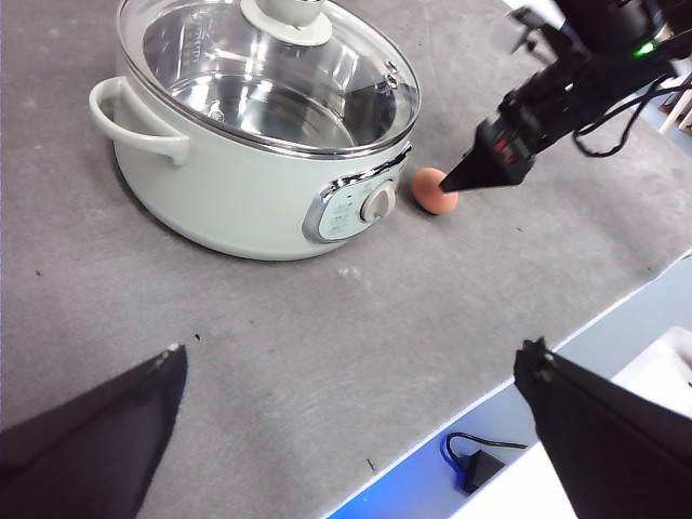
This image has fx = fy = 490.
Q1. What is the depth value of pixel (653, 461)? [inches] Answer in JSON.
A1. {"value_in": 3}

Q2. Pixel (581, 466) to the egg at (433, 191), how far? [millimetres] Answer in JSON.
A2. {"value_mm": 442}

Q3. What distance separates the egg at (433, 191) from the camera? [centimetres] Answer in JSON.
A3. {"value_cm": 53}

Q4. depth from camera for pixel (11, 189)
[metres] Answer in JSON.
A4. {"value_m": 0.40}

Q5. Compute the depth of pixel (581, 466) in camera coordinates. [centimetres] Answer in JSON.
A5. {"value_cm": 10}

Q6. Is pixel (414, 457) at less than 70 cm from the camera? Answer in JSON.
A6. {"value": true}

